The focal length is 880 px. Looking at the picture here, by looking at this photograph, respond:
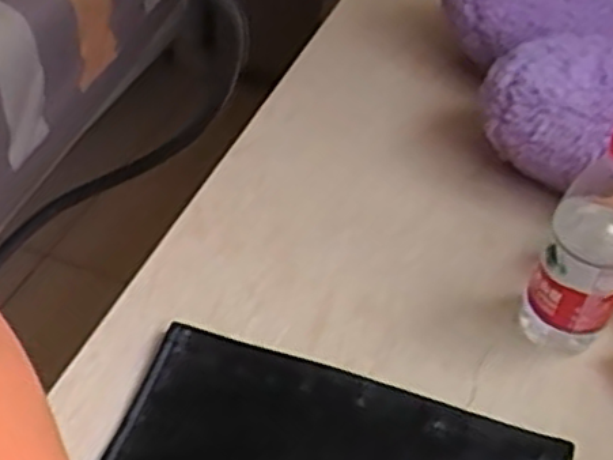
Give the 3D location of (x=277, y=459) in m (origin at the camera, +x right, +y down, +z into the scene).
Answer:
(-0.017, 0.139, 0.532)

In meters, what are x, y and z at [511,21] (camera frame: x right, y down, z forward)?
(0.184, -0.187, 0.781)

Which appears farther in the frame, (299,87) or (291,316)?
(299,87)

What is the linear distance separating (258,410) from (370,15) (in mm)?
530

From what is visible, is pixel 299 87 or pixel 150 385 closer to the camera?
pixel 150 385

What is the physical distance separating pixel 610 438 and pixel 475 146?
1.003ft

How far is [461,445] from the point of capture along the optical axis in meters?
0.55

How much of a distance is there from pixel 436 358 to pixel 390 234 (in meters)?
0.14

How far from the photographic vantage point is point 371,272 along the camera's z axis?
0.66m

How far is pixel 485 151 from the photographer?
30.20 inches

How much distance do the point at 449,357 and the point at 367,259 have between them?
0.12 meters

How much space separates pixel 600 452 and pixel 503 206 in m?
0.24

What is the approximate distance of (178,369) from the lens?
57.0 centimetres

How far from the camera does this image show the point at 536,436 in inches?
21.69

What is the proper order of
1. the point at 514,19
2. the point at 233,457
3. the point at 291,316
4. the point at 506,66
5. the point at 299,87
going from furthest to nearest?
the point at 299,87 > the point at 514,19 > the point at 506,66 > the point at 291,316 > the point at 233,457

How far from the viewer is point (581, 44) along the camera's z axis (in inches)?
27.37

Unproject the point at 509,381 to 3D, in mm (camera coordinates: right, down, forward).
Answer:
(135, 101, 579)

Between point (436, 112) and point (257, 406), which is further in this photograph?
point (436, 112)

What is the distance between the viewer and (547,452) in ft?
1.78

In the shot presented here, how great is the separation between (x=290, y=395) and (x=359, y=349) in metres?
0.06

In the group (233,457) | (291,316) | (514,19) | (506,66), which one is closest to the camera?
(233,457)

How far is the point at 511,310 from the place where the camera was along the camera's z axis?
632 mm

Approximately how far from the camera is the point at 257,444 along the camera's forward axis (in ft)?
1.76
